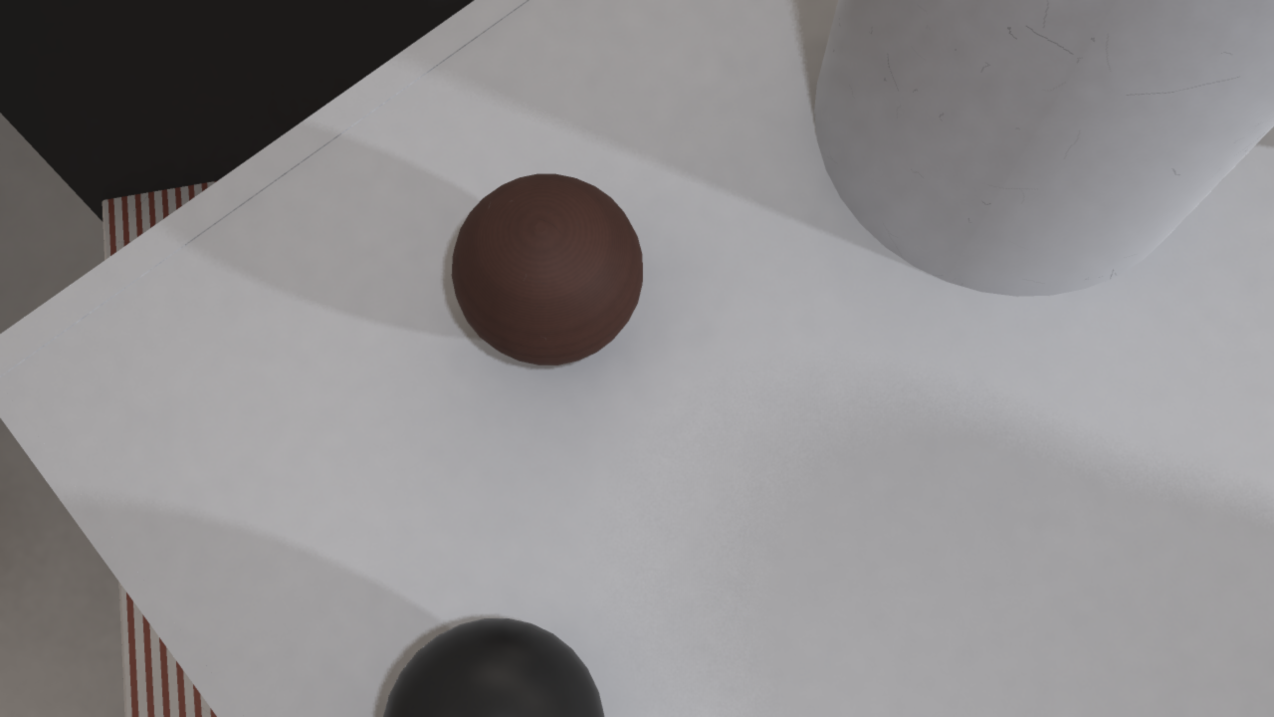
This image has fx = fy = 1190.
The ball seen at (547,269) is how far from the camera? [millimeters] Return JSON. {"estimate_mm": 228}
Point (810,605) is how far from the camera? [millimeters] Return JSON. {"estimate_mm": 244}
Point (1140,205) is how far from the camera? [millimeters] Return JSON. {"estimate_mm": 228}
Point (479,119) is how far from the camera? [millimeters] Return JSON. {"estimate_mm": 283}
